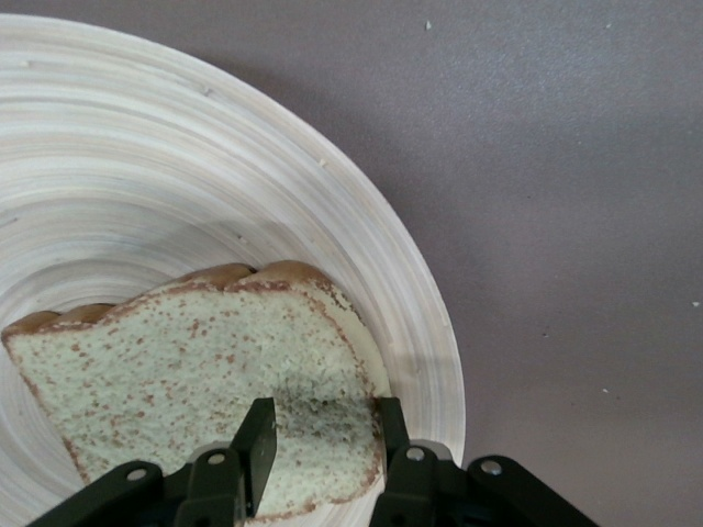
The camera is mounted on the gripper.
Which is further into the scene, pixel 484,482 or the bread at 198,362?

bread at 198,362

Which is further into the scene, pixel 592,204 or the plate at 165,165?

pixel 592,204

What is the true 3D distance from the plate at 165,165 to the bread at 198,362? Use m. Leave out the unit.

0.074

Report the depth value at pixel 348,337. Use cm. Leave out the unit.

15.5

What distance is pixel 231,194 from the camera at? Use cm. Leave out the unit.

15.5

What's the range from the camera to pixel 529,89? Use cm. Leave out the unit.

16.9

